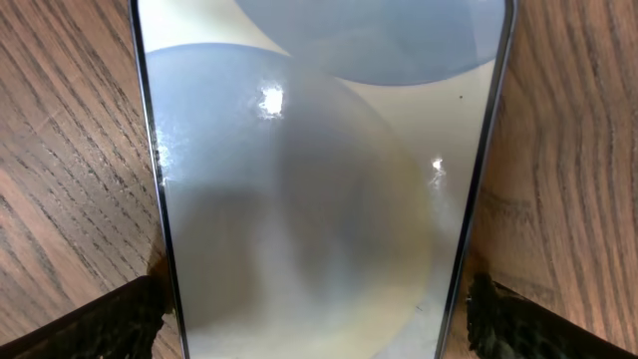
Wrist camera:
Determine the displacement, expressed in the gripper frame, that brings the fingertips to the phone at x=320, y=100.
0.0 in right / 2.2 in up / 0.1 in forward
